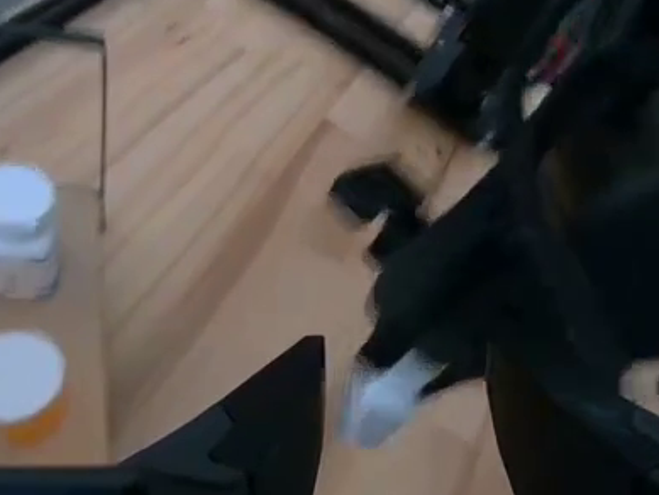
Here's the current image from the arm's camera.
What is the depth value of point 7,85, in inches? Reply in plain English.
Point 7,85 lies at roughly 19.2 in from the camera.

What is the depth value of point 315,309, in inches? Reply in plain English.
Point 315,309 lies at roughly 18.6 in from the camera.

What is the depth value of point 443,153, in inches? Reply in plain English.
Point 443,153 lies at roughly 24.9 in from the camera.

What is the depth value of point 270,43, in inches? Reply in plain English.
Point 270,43 lies at roughly 24.8 in from the camera.

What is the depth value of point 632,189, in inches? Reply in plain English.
Point 632,189 lies at roughly 5.7 in from the camera.

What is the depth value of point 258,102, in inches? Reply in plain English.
Point 258,102 lies at roughly 22.7 in from the camera.

